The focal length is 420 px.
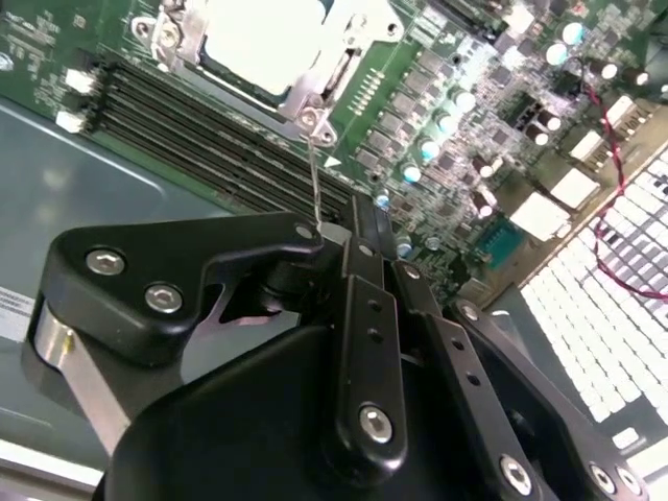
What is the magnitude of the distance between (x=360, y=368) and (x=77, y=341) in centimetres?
4.8

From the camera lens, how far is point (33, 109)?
0.20m

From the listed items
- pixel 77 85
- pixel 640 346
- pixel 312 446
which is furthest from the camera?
pixel 77 85

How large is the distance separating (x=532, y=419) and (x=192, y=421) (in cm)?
7.4

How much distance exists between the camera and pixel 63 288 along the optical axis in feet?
0.22

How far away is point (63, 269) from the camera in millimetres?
67

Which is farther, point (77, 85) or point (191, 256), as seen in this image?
point (77, 85)

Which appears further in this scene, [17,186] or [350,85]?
[17,186]

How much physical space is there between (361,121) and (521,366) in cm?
13.7

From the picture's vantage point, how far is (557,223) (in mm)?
192

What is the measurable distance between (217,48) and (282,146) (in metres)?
0.05

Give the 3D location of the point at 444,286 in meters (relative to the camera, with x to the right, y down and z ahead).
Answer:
(0.067, 0.023, 0.247)

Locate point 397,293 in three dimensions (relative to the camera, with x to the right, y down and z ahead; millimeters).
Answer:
(18, 12, 113)

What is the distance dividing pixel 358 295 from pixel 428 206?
0.14 metres

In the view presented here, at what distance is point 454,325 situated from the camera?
10.0 centimetres

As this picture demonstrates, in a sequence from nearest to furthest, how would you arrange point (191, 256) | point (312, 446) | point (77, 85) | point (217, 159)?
point (312, 446)
point (191, 256)
point (77, 85)
point (217, 159)

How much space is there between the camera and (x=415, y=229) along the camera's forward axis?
0.23 meters

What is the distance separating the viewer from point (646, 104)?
18.2cm

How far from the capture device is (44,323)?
7.3 cm

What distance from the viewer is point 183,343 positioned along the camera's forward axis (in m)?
0.07

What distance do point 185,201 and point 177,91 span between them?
0.05m

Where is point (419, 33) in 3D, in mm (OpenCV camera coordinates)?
(38, -93, 179)

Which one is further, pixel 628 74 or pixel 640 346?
pixel 628 74
